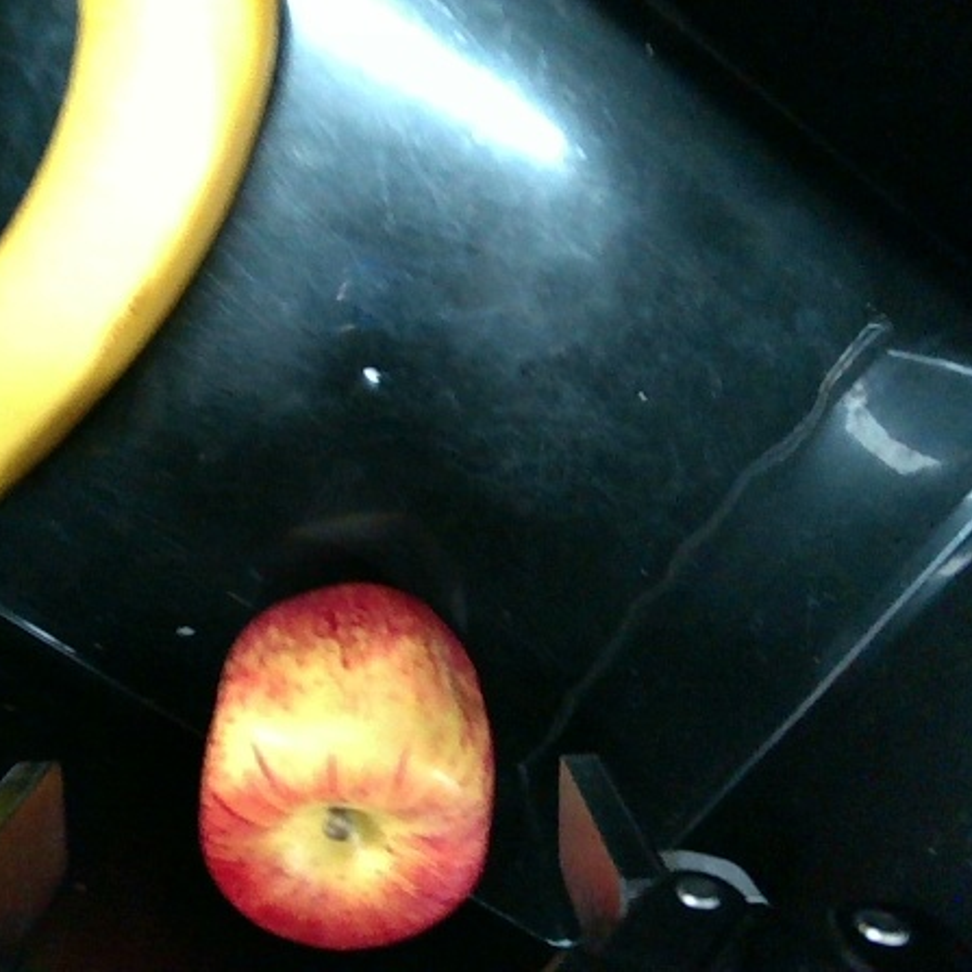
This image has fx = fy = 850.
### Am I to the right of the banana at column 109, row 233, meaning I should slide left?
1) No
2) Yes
2)

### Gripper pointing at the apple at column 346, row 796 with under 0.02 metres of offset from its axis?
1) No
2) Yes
2)

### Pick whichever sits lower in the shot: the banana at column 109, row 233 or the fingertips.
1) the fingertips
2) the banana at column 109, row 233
1)

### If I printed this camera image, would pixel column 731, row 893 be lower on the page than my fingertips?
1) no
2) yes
2)

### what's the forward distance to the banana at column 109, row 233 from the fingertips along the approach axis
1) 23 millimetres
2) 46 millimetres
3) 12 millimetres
3)

